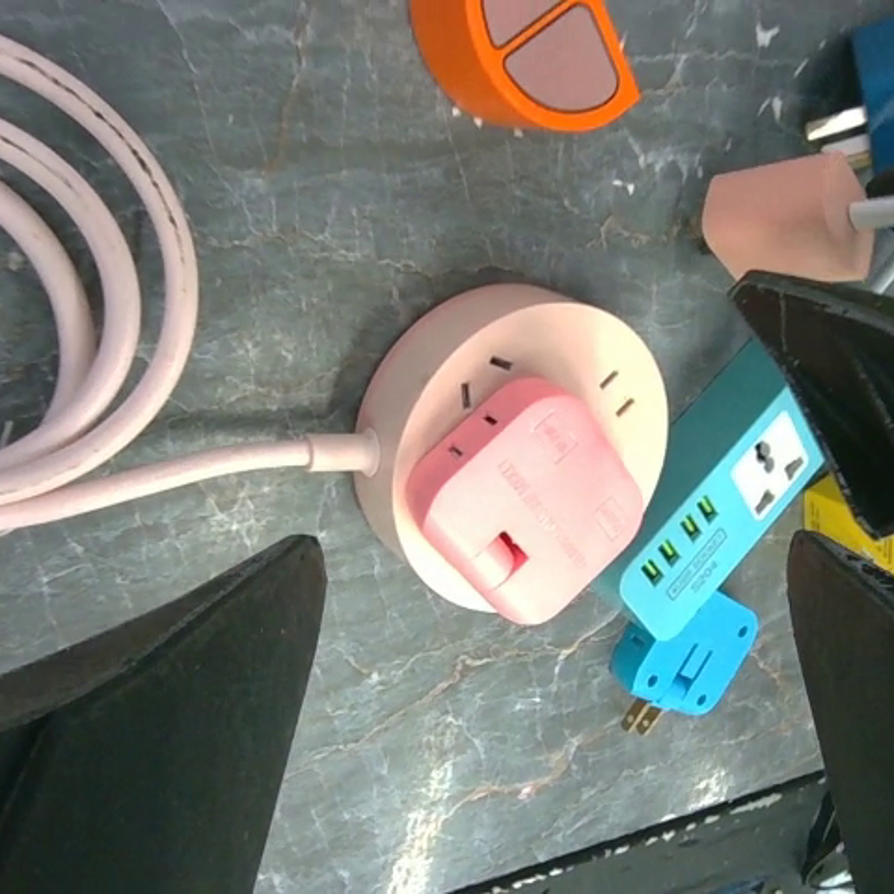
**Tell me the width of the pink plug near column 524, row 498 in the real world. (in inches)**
About 2.2 inches

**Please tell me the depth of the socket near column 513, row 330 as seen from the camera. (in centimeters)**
About 22.5 centimeters

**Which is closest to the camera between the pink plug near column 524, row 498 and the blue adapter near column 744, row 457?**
The pink plug

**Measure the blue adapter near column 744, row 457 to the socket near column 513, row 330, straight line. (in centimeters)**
About 11.6 centimeters

